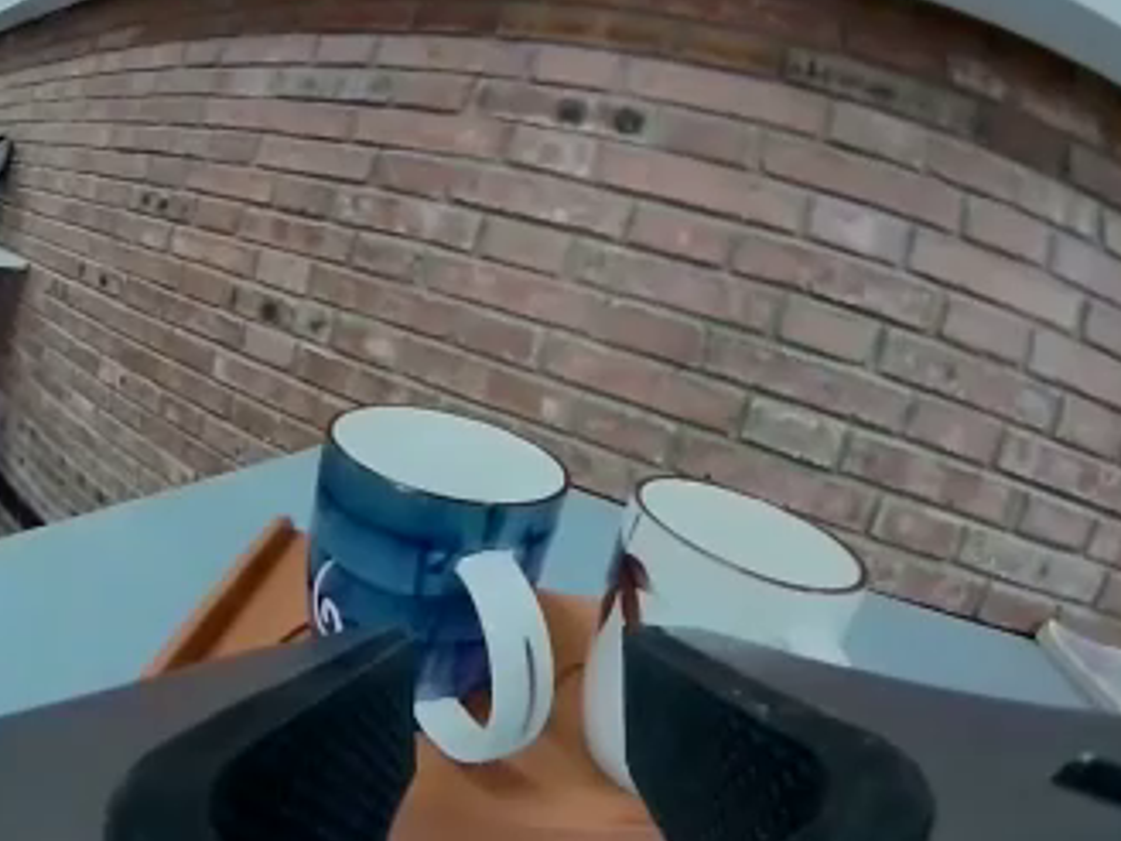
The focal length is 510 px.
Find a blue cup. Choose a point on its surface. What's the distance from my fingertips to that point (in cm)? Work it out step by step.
Where the fingertips would meet: at (551, 624), depth ≈ 11.0 cm
Blue cup: at (435, 514), depth ≈ 12.0 cm
Ahead = object depth − fingertip depth = 12.0 − 11.0 = 1.0 cm
Right of the fingertips ≈ -2.7 cm
Down from the fingertips ≈ -2.3 cm
Distance = √(ahead² + right² + down²) = √(1.0² + (-2.7)² + (-2.3)²) = 3.7 cm
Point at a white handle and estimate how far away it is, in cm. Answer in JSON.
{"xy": [521, 661], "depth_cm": 10.5}
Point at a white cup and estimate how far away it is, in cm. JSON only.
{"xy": [702, 555], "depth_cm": 12.9}
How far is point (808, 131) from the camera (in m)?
0.489
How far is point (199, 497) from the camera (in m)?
0.354
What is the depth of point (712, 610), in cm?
12.7
